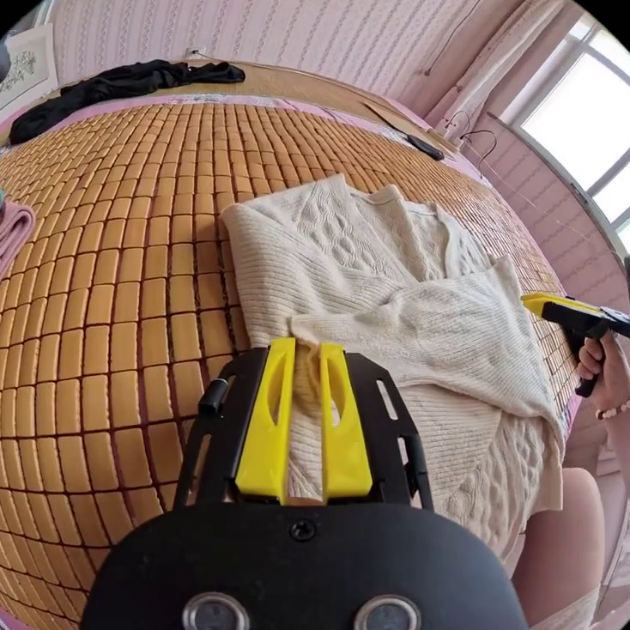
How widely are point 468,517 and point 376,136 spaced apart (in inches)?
43.05

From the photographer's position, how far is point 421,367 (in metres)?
0.263

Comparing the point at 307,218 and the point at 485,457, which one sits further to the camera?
the point at 307,218

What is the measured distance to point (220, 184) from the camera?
0.352m

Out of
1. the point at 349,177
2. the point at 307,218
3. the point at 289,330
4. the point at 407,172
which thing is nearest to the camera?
the point at 289,330

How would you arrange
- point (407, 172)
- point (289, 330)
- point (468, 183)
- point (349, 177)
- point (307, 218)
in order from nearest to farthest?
point (289, 330)
point (307, 218)
point (349, 177)
point (407, 172)
point (468, 183)

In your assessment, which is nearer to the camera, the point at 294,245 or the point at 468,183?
the point at 294,245

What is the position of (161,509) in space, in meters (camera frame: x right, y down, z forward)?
(-0.131, 0.160, 0.136)

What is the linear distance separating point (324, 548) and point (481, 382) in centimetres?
33.9

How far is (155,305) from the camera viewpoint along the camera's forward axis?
22.7cm

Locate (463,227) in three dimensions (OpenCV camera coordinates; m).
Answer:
(0.437, -0.267, 0.619)

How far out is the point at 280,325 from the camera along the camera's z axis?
0.757 feet

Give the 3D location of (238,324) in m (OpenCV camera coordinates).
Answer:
(-0.081, 0.009, 0.247)

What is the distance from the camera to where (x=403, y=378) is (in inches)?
9.73

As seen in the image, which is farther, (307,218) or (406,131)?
(406,131)

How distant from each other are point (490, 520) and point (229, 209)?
55.0cm

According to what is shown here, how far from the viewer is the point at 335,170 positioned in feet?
1.620

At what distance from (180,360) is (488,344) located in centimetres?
41.9

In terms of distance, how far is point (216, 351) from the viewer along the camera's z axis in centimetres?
22.5

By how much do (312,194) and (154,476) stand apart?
17.26 inches

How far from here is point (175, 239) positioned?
275 mm

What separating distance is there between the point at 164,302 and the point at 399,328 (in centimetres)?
27.2

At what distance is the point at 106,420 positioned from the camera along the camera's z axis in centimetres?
15.3
